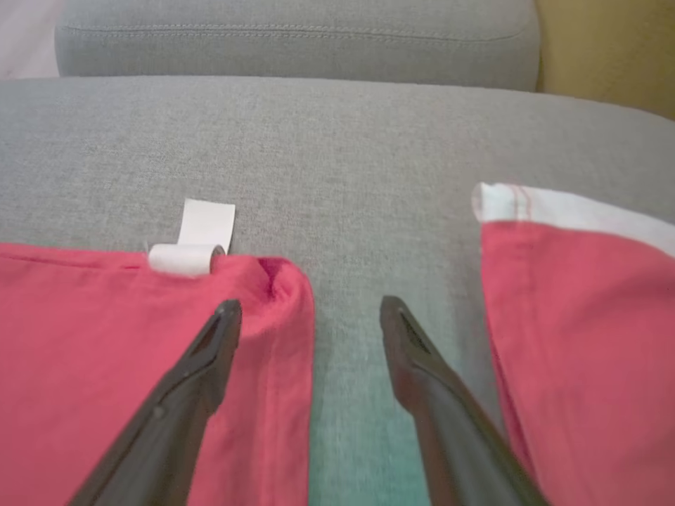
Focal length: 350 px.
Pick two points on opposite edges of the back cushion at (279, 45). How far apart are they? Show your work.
Physical size ≈ 51.1 cm
Opposite edges: (55, 45), (538, 45)
Apparent size = 538 − 55 = 483 px
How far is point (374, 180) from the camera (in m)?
0.19
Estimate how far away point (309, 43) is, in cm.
33.2
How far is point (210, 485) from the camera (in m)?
0.12
